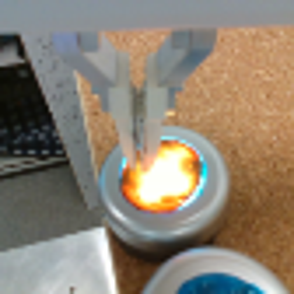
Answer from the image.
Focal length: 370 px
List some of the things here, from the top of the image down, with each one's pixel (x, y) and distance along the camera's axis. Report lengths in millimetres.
- grey metal panel: [57, 82]; 1032 mm
- black keyboard: [26, 124]; 1606 mm
- round silver container: [197, 222]; 172 mm
- grey metal panel: [75, 264]; 621 mm
- round silver container: [183, 267]; 156 mm

